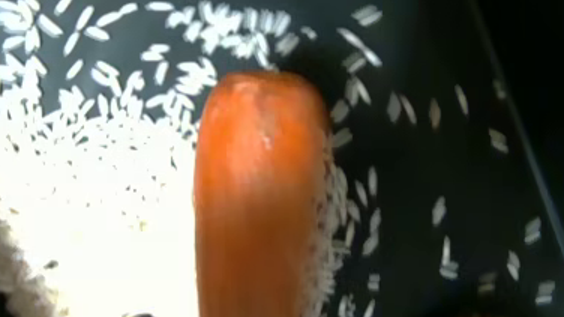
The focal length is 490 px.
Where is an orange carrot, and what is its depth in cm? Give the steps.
Pixel: (260, 166)
Endpoints: (196, 251), (307, 257)
Apparent size = √((307 − 196)² + (257 − 251)²) = 111 px
Actual size ≈ 2.3 cm
Distance from the camera = focal length × actual size / apparent size = 490 × 2.3 / 111 = 10.2 cm
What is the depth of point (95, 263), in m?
0.149
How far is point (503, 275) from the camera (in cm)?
16.5
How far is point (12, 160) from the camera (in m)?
0.142
